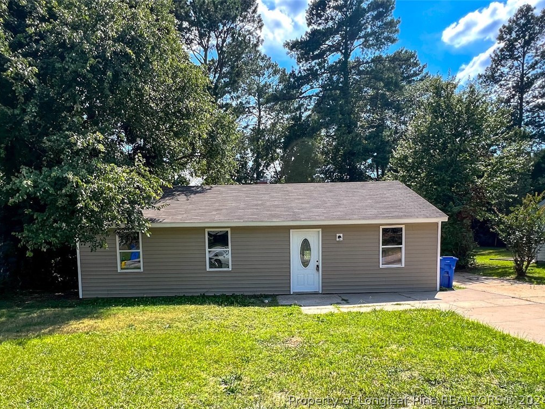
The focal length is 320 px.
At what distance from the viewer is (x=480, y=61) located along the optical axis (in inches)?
1200

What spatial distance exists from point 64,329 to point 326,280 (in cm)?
683

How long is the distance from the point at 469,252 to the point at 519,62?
23.8 meters

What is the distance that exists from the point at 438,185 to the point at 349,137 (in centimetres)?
1025

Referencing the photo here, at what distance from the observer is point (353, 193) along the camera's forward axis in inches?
462

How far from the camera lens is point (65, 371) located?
4.35 m

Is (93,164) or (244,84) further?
(244,84)

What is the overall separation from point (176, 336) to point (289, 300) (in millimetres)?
4025

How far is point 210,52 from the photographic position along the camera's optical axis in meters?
25.2

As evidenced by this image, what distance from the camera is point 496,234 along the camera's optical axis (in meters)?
27.1

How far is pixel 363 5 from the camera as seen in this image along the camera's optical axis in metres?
26.0

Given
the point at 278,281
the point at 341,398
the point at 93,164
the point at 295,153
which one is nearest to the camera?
the point at 341,398

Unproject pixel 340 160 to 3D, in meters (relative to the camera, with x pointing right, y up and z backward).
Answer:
(5.69, 3.70, -26.85)

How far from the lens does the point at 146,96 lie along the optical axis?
10.9 m

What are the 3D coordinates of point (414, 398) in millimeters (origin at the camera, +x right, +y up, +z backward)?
(1637, -2230, -3674)

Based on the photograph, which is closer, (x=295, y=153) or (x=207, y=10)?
(x=207, y=10)

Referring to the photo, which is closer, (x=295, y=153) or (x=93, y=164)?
(x=93, y=164)

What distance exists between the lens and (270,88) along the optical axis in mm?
27296

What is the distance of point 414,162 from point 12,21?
17.4 meters

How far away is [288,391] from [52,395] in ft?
9.27

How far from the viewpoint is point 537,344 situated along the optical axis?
5077 mm

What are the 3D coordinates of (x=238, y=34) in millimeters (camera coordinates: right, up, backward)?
(-2621, 13198, -24762)

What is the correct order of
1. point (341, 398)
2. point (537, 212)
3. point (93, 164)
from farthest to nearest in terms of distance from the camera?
point (537, 212) → point (93, 164) → point (341, 398)
